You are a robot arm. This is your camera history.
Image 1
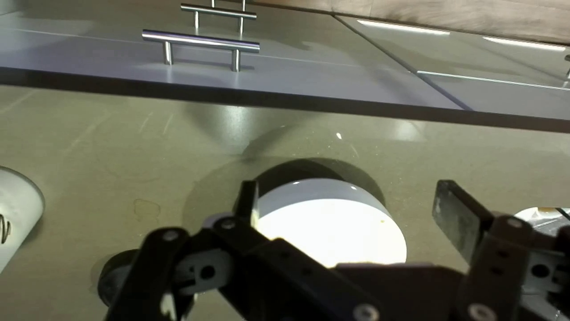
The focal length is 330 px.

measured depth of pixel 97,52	36.9 cm.
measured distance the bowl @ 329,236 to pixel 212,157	12.7 cm.
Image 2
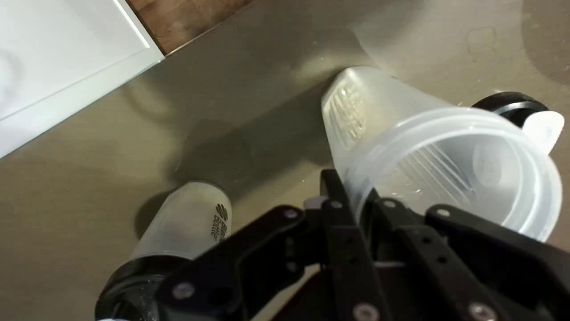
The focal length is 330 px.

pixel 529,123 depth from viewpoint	27.2 cm.
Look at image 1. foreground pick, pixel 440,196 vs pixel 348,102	Pixel 440,196.
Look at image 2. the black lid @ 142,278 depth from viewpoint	21.4 cm.
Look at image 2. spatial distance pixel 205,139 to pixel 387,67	18.2 cm.
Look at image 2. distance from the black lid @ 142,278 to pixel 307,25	22.9 cm.
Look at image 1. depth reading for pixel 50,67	30.4 cm.
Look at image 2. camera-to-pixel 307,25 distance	27.4 cm.
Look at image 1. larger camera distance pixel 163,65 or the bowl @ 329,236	Pixel 163,65.
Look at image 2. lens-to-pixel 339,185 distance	14.9 cm.
